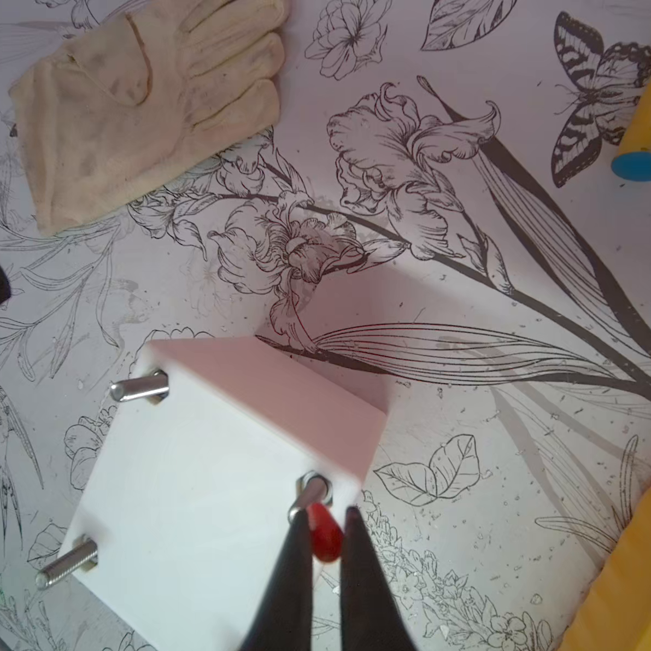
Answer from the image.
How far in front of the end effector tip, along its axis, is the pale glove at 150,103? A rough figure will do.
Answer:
Around 26 cm.
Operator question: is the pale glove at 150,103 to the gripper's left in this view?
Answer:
Yes.
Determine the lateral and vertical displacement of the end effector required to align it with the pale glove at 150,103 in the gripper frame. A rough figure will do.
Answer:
14 cm left / 10 cm up.
